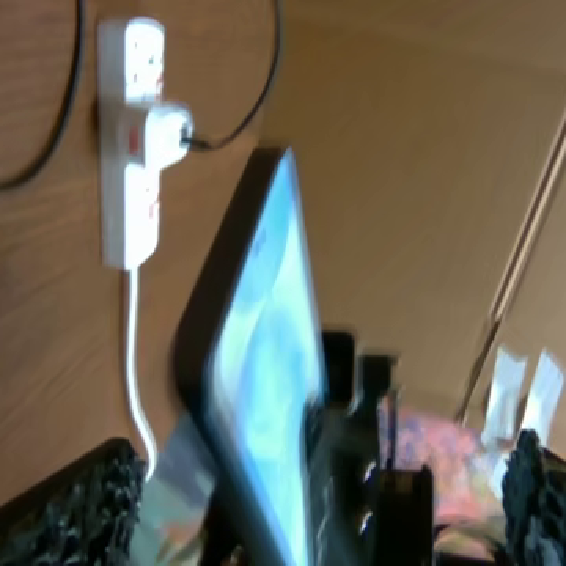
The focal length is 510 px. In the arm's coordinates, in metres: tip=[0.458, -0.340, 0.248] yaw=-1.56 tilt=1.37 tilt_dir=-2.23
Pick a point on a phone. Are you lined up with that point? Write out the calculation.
Phone: at (247, 351)
Where the gripper would land if it went straight down: (223, 434)
Error right in the image ≈ 0.018 m
Error up in the image ≈ -0.004 m
Image right, in the arm's axes = (cos(yaw), sin(yaw)) = (cos(-1.56), sin(-1.56)) = (0.011, -1.000)
Image up, in the arm's axes = (-sin(yaw), cos(yaw)) = (1.000, 0.011)
Move = error right * image right + error up * image up = 0.018 * (0.011, -1.000) + (-0.004) * (1.000, 0.011) = (-0.004, -0.018) m
Target = tip + move = (0.458, -0.340) + (-0.004, -0.018) = (0.454, -0.358) m
Length of the move = sqrt((-0.004)^2 + (-0.018)^2) = 0.018 m
Lined up (within 0.02 m)? 0.018 < 0.02, so yes
